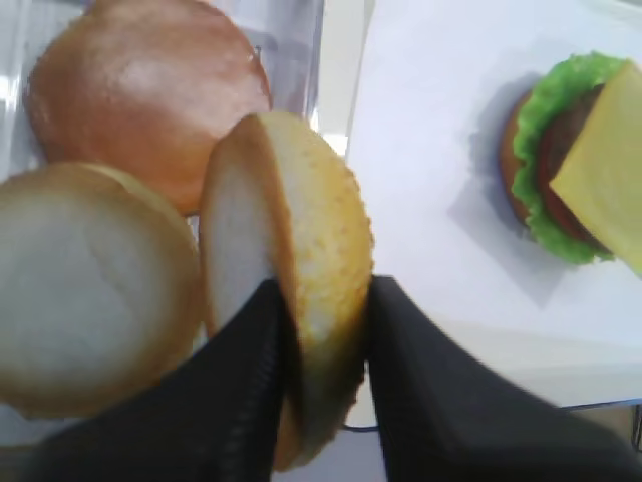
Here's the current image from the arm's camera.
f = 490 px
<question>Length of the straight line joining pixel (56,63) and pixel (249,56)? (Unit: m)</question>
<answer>0.076</answer>
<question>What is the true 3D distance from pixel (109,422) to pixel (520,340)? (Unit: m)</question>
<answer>0.266</answer>
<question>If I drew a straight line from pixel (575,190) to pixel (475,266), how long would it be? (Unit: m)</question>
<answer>0.065</answer>
